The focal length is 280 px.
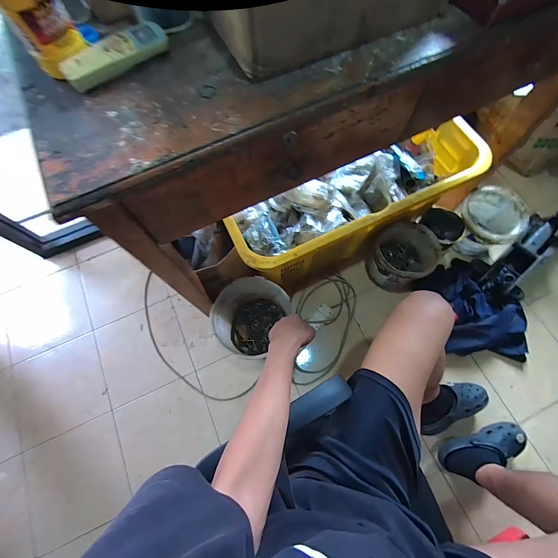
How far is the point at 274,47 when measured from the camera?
1.105 feet

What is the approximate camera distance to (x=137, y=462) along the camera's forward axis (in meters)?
0.900

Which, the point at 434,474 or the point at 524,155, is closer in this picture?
the point at 434,474

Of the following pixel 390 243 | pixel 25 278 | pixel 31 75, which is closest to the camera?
pixel 31 75

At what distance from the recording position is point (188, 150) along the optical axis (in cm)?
33.0

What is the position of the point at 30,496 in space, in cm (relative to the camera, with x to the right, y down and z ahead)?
(-82.0, 71.8, 92.9)

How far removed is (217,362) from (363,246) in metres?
0.668

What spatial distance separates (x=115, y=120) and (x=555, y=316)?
1.524m

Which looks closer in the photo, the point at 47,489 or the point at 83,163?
the point at 83,163

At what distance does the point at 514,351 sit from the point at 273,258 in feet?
3.100

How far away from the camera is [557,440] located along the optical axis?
0.895 meters

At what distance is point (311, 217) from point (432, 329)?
495 mm

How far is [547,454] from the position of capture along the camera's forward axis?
89.5 centimetres

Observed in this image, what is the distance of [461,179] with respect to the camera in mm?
806

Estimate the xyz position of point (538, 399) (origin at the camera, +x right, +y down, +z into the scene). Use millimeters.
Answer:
(865, 403, 941)

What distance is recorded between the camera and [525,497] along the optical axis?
0.570 metres

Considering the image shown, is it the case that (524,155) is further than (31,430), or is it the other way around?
(524,155)

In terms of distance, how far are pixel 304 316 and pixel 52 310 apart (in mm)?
1198

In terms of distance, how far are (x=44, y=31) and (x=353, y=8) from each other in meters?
0.366

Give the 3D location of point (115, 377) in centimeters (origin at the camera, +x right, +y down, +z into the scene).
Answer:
(-59.9, 36.2, 103.4)

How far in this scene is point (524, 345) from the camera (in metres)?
0.998

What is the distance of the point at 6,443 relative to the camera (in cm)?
114.3

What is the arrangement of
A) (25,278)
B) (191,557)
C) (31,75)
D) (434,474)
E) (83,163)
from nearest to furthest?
(191,557) → (83,163) → (31,75) → (434,474) → (25,278)
